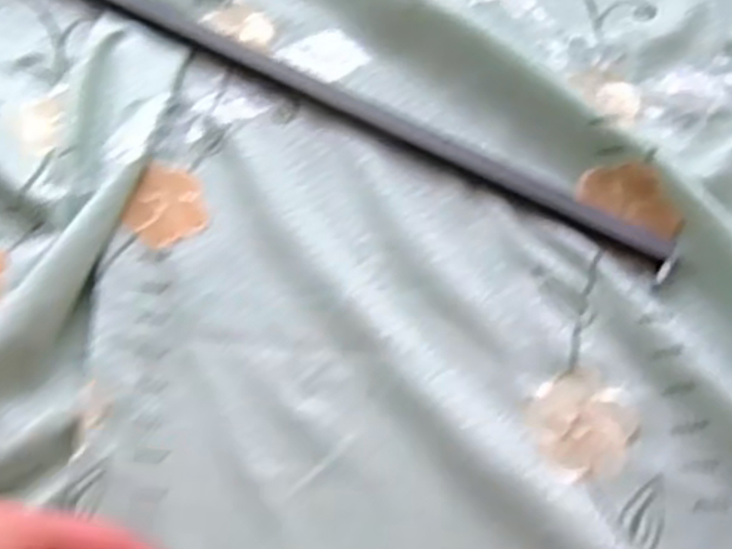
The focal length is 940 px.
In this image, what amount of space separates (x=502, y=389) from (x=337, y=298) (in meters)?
0.103

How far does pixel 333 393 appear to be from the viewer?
0.530 m

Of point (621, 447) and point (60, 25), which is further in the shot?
point (60, 25)

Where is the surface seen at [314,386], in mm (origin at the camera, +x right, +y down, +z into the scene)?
(-31, 61, 532)

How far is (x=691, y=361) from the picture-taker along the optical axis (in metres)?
0.542

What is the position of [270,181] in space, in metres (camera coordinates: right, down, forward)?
(-0.061, -0.059, 0.592)

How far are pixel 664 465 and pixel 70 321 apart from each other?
1.069 feet

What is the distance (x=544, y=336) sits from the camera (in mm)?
557

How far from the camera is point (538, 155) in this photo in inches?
24.11

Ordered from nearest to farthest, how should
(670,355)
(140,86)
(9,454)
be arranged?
(9,454) → (670,355) → (140,86)

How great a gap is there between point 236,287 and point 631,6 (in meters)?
0.342

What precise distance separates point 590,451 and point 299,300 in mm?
174

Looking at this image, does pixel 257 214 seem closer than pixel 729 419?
No

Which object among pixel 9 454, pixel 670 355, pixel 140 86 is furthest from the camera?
pixel 140 86

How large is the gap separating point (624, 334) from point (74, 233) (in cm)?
31.3

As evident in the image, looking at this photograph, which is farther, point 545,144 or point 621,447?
point 545,144

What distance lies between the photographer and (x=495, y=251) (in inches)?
22.67

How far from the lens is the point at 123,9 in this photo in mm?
643

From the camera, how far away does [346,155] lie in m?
0.602

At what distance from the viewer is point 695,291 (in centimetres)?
57.2

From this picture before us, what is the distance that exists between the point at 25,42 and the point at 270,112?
0.189 metres

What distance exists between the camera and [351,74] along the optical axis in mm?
642

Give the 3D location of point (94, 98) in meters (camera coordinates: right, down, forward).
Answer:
(-0.177, -0.115, 0.591)
